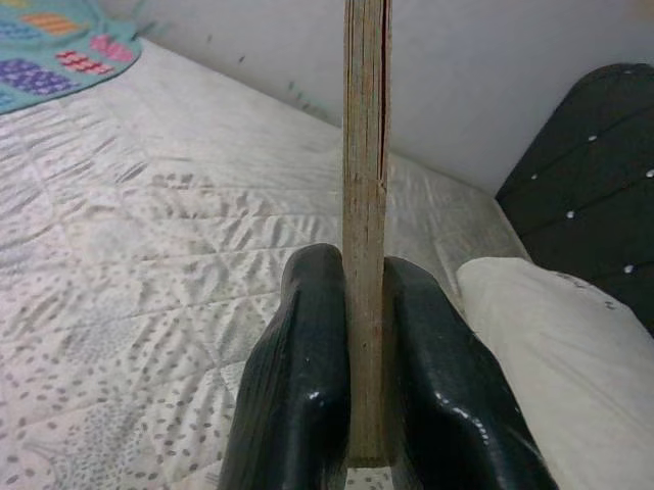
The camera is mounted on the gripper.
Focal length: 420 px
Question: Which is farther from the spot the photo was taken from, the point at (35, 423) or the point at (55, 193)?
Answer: point at (55, 193)

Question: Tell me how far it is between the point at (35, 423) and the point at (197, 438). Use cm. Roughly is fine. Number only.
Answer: 15

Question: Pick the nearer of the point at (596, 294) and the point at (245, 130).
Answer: point at (596, 294)

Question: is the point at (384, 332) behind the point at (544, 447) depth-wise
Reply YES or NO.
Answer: NO

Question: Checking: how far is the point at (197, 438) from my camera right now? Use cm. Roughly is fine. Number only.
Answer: 42

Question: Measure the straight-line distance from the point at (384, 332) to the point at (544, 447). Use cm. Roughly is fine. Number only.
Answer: 56

